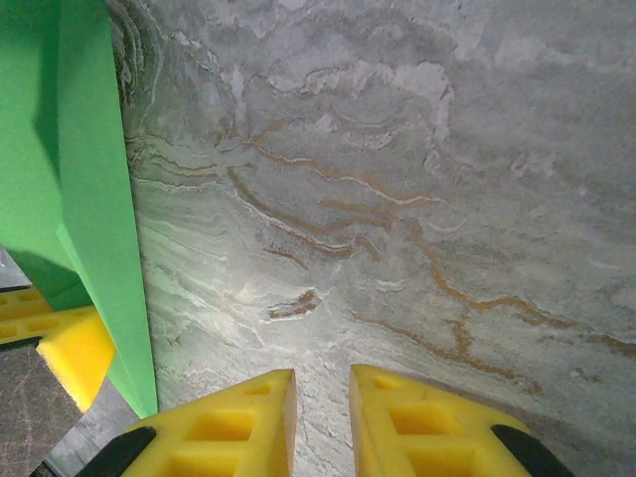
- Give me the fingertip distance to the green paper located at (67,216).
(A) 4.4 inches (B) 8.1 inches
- (A) 4.4 inches
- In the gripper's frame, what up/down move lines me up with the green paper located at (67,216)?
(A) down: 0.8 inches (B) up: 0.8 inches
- (B) up: 0.8 inches
